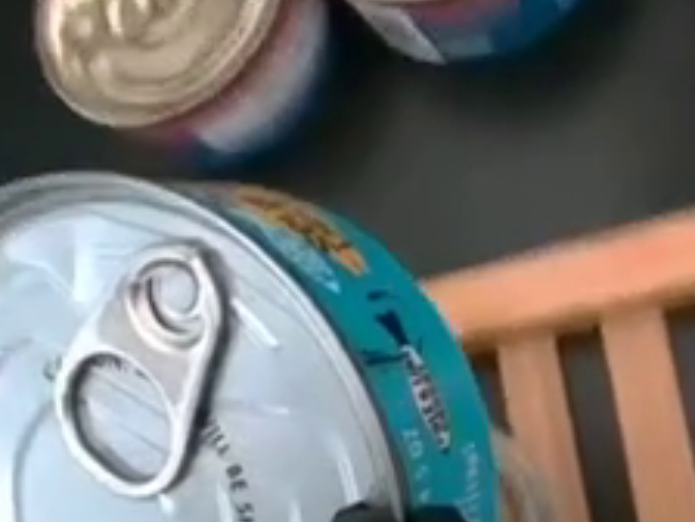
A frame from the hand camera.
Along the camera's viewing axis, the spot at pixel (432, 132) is 29.8 cm out.
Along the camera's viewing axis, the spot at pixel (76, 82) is 30.9 cm out.
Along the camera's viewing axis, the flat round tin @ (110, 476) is 12.6 cm out.
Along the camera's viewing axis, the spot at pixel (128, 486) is 12.5 cm out.
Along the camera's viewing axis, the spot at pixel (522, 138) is 28.5 cm out.
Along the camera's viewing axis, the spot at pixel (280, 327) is 11.6 cm out.
